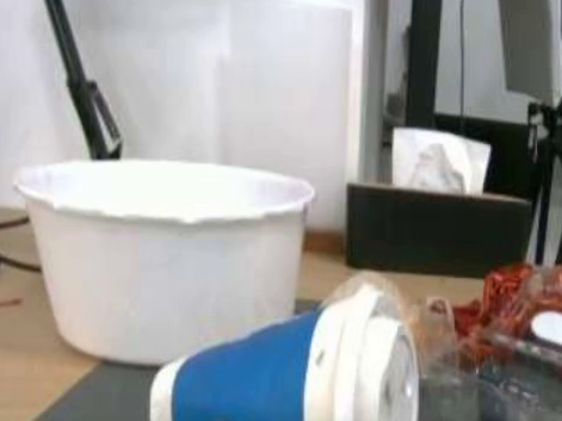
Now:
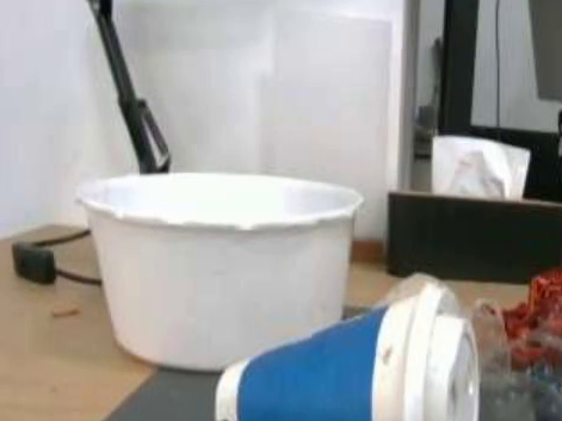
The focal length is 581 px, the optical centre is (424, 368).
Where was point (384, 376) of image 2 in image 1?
[317, 378]
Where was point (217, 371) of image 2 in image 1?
[157, 367]
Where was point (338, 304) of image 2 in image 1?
[288, 299]
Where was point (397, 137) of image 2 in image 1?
[359, 128]
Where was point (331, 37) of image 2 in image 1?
[289, 24]
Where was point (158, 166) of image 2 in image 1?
[108, 151]
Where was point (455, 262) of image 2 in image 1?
[414, 256]
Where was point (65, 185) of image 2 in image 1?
[8, 168]
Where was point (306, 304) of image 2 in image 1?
[254, 299]
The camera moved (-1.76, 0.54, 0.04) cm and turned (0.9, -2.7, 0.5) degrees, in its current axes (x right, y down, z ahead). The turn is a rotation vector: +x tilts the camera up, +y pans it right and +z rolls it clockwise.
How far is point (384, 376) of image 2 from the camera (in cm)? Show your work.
In image 1: (317, 378)
Lens distortion: small
With the camera's turn undone = (317, 378) rotated by (-0.9, 2.7, -0.5) degrees = (345, 388)
Disparity in x = 345 - 384 = -39 px
Pixels from centre = 345 - 424 = -79 px
Depth = (focal length * move right - pixels from centre * move ahead) / disparity = (581 * (-1.76) - (-79) * 0.04) / (-39) = (-1022.56 - (-3.16)) / (-39) = -1019.4 / (-39) = 26.1 cm
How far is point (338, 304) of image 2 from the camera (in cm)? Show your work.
In image 1: (288, 299)
Lens distortion: small, but non-square pixels can throw off triangulation
Depth: about 49.1 cm
